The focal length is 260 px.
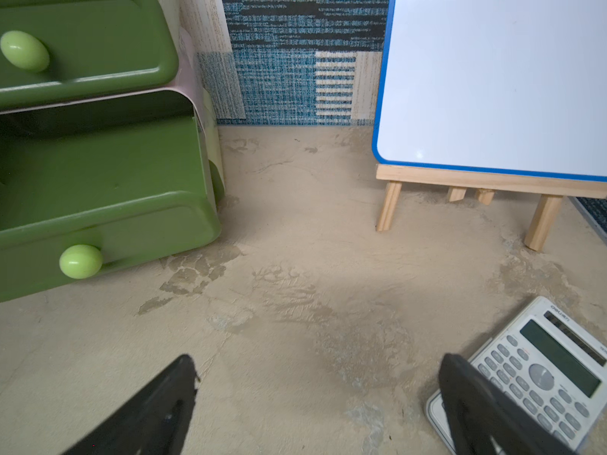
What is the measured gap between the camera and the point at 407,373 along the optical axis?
0.229 m

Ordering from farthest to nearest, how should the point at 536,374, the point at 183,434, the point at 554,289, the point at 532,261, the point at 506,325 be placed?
1. the point at 532,261
2. the point at 554,289
3. the point at 506,325
4. the point at 536,374
5. the point at 183,434

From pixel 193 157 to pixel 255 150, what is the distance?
0.540ft

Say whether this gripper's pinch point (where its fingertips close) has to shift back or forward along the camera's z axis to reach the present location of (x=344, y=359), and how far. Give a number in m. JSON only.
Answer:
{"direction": "forward", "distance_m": 0.144}

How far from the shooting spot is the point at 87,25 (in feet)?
0.680

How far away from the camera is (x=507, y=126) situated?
0.779ft

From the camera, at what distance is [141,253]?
9.25 inches

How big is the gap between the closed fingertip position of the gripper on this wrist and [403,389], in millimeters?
172

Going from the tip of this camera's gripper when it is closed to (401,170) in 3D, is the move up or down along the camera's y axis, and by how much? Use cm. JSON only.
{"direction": "up", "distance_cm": 10.6}

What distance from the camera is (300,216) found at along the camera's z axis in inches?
13.78

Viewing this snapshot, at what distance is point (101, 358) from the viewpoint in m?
0.256

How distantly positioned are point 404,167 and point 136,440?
0.271 meters

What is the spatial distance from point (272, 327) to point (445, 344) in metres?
0.170

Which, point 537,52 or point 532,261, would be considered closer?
point 537,52

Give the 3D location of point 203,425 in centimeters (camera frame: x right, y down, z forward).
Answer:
(-8.1, 15.2, 21.7)

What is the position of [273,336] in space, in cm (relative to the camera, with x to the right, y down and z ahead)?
(-2.9, 10.0, 25.7)

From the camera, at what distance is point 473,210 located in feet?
1.114

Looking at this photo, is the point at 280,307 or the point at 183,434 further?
the point at 280,307

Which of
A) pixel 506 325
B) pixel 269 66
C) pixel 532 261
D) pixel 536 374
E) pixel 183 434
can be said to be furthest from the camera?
pixel 269 66

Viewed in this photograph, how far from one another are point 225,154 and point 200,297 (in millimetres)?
244

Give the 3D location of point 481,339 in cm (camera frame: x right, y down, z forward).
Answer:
(17.4, 10.2, 24.1)

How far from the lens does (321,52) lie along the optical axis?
435mm

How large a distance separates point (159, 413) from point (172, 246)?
18.4 cm

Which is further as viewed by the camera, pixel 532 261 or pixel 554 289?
pixel 532 261

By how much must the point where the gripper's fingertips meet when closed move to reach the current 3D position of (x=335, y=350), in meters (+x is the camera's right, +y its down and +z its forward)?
(0.024, 0.060, 0.149)

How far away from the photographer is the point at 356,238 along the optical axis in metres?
0.322

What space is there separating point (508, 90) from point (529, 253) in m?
0.183
